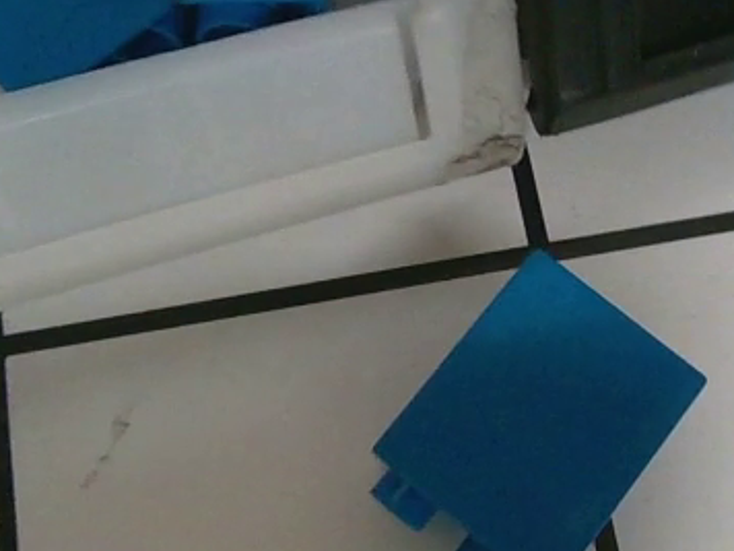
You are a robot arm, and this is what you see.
The loose blue lego at (537, 422) vs the surface at (238, 401): is the first one nearer the camera? Format: JSON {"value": true}
What is the distance between the camera and the surface at (570, 380), in centimetres? Format: JSON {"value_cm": 11.3}
Determine whether the surface at (398, 215) is located at a distance greater than 30 cm from the camera. Format: JSON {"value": false}
distance camera the surface at (642, 153)
Answer in centimetres. Format: JSON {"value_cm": 15.5}
Can you tell how far the surface at (238, 302) is from the camera, in centimetres? Format: JSON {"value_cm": 15.2}
The surface at (19, 335) vs the surface at (557, 374): is the first one farther from the camera? Format: JSON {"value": true}
What is the distance between the surface at (557, 374) and the loose blue lego at (537, 422), measured point to point, in centimetres? Format: JSON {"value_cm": 0.7}
